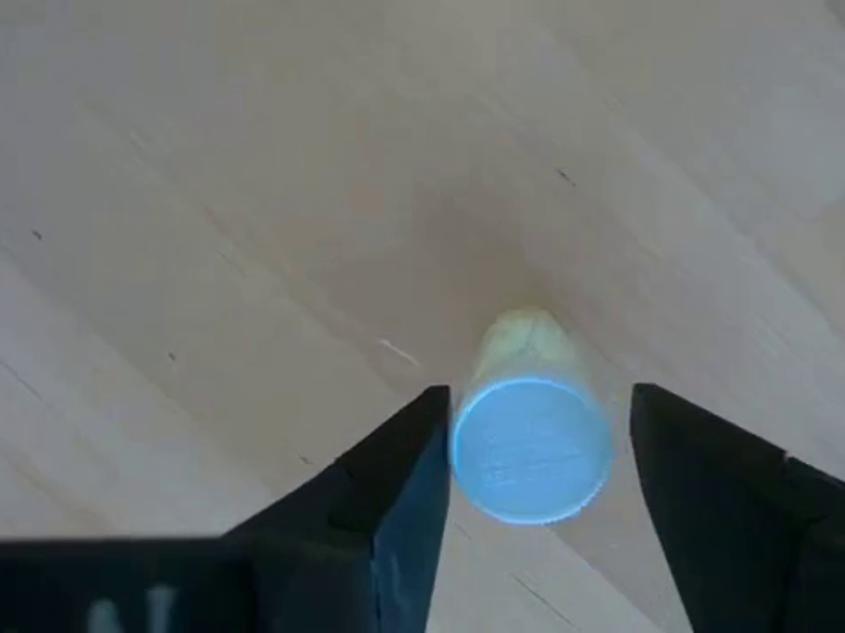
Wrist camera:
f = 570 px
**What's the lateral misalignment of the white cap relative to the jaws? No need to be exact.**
left: 5 mm

